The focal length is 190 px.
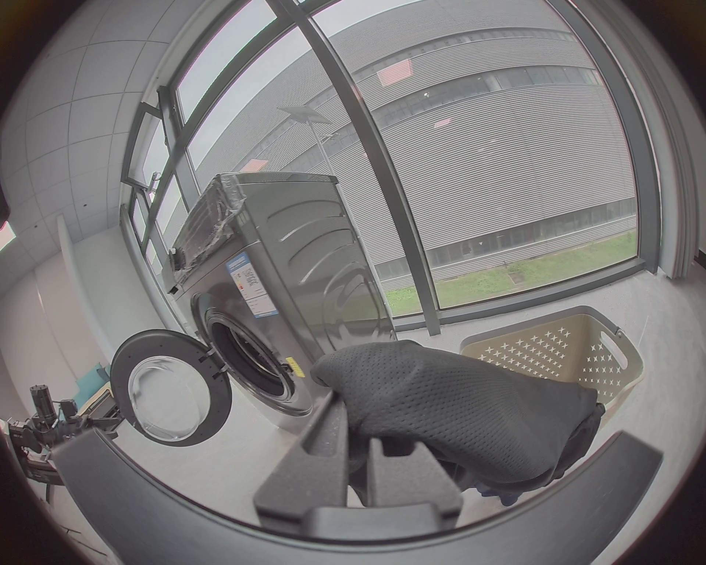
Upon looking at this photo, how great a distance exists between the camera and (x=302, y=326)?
12.49 inches

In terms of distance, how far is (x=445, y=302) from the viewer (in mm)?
1039

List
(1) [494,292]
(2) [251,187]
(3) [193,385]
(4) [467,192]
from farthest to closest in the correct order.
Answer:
(1) [494,292] → (4) [467,192] → (3) [193,385] → (2) [251,187]

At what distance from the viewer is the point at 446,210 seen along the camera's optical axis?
0.832m

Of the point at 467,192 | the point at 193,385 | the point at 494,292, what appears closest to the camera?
the point at 193,385

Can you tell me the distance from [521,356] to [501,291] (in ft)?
2.129

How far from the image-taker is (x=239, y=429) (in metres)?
0.779

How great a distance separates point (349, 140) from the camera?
0.802 metres

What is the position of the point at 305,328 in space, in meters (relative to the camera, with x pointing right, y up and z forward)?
(-0.085, -0.080, 0.322)

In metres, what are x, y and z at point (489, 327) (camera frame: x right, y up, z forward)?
(0.675, -0.226, 0.813)

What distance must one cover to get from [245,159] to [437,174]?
3.987ft

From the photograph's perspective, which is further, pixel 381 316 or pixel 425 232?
pixel 425 232

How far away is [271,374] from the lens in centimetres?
60.8

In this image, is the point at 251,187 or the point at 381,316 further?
the point at 381,316

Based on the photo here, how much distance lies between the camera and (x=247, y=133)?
97.0 cm

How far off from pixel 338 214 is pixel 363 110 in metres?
0.537

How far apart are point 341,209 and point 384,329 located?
401mm

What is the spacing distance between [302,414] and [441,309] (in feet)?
2.958

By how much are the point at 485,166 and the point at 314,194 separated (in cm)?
79.3

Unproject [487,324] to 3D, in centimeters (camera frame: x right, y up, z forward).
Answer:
(68.2, -21.7, 84.1)

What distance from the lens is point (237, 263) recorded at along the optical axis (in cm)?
27.8

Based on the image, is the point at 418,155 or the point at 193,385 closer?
the point at 193,385

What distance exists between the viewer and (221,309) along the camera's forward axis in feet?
1.308
